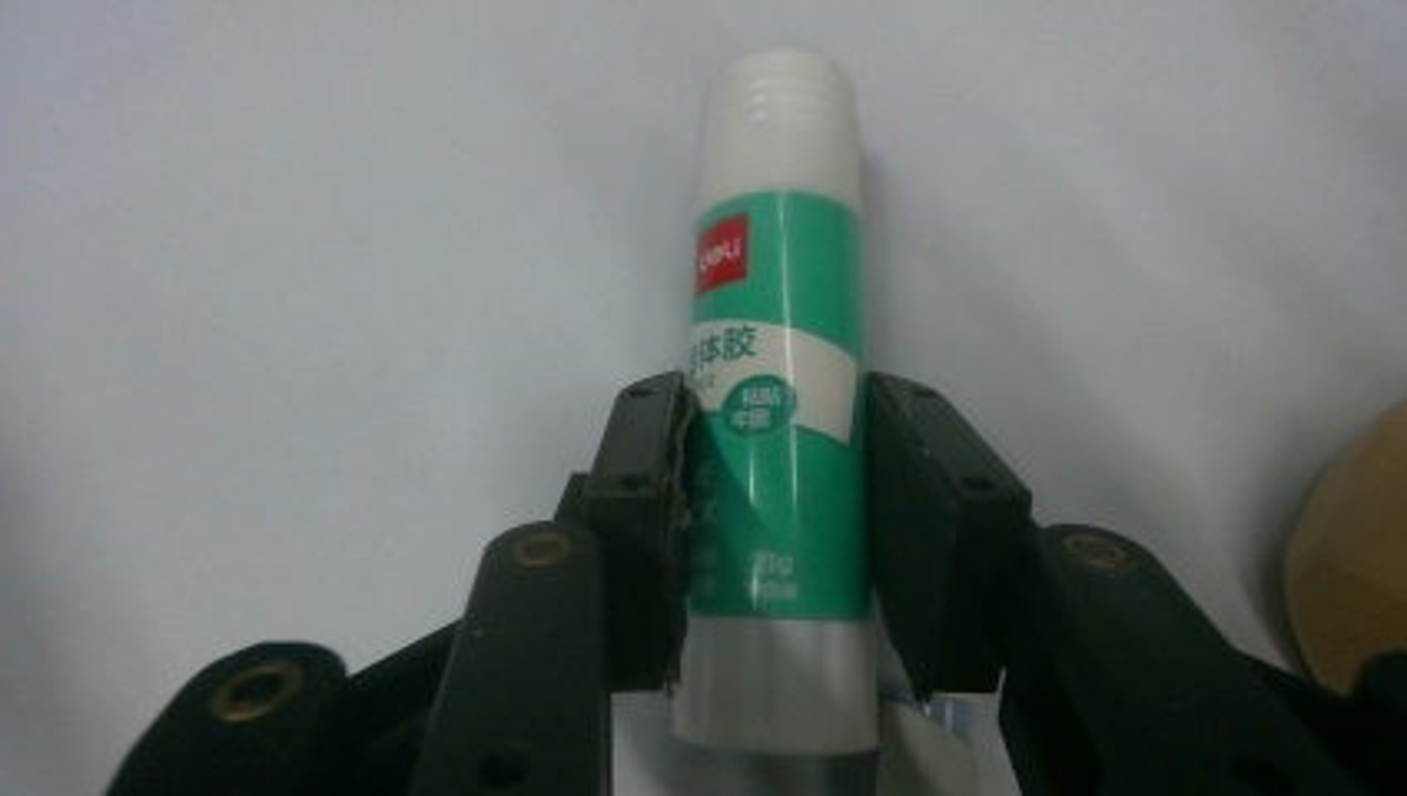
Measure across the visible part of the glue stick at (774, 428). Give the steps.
Physical span ≈ 8.3 cm
Opposite edges: (774, 54), (774, 751)
Span in the image = 751 - 54 = 697 px
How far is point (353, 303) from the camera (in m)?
0.121
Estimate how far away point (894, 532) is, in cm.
7.8
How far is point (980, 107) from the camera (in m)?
0.133
